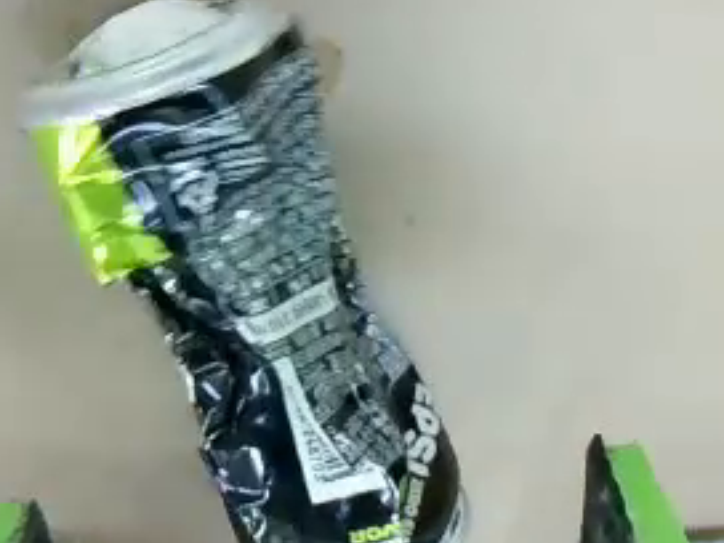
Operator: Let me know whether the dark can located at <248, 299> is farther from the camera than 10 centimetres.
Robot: yes
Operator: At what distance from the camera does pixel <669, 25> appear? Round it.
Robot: Maybe 22 centimetres.
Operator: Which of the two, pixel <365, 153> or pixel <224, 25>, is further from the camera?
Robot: Pixel <365, 153>, it's more distant.
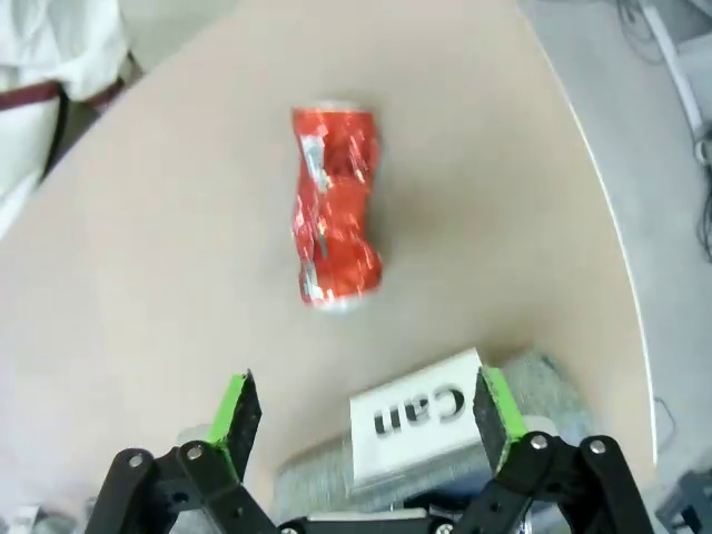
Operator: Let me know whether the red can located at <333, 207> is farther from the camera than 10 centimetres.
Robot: yes
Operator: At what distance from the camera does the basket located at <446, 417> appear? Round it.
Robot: Maybe 27 centimetres.
